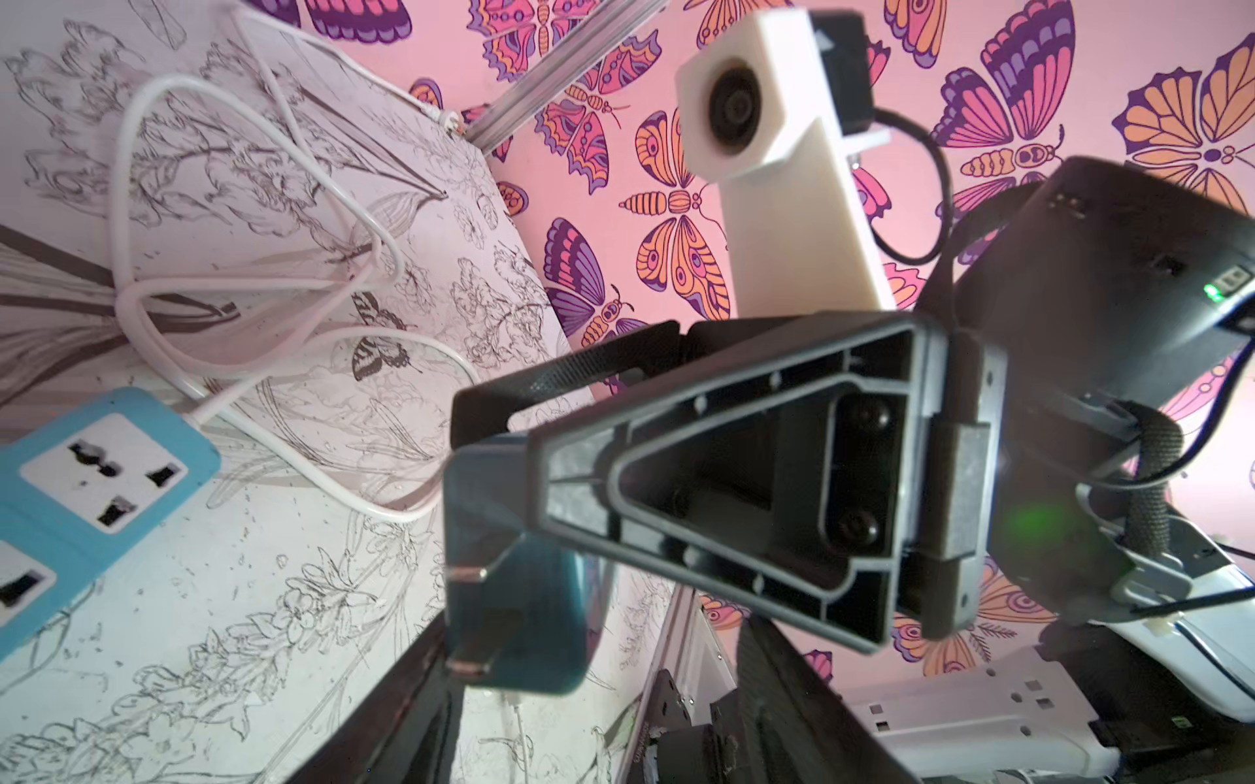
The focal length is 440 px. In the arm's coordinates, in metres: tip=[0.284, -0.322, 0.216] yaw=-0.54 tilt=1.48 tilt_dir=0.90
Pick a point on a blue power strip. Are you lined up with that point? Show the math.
Blue power strip: at (87, 475)
Spot straight below the gripper: (607, 632)
Error right in the image ≈ -0.088 m
Error up in the image ≈ 0.065 m
Image right, in the arm's axes = (cos(yaw), sin(yaw)) = (cos(-0.54), sin(-0.54)) = (0.858, -0.514)
Image up, in the arm's axes = (-sin(yaw), cos(yaw)) = (0.514, 0.858)
Move = error right × image right + error up × image up = -0.088 × (0.858, -0.514) + 0.065 × (0.514, 0.858) = (-0.042, 0.101) m
Goal = tip + move = (0.284, -0.322) + (-0.042, 0.101) = (0.242, -0.221) m
Distance to move = √((-0.042)² + 0.101²) = 0.109 m
Lined up (within 0.02 m)? 0.109 ≥ 0.02, so no
